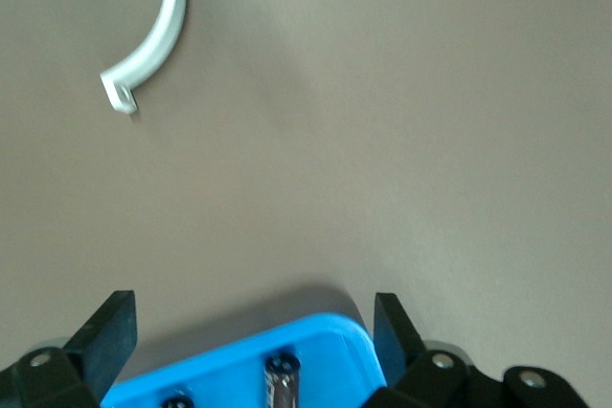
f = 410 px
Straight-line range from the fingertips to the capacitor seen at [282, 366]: 188 mm.
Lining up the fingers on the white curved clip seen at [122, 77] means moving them 108 mm to the left and 112 mm up.
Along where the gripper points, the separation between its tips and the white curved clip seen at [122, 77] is 149 mm.
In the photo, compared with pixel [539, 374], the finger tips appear higher.
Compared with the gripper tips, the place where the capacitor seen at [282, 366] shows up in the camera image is lower.
